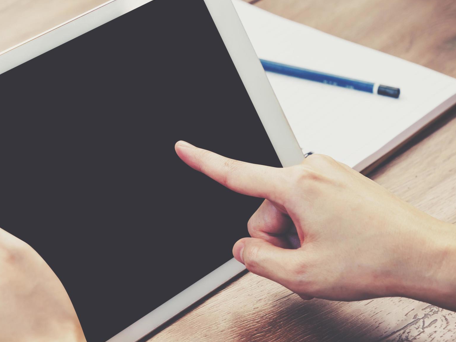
The breadth of the blue pencil is about 7 millimetres.
The tablet at (116,149) is roughly 186 millimetres across.
Ranking the blue pencil and the tablet at (116,149) by depth, the farther comes out as the blue pencil.
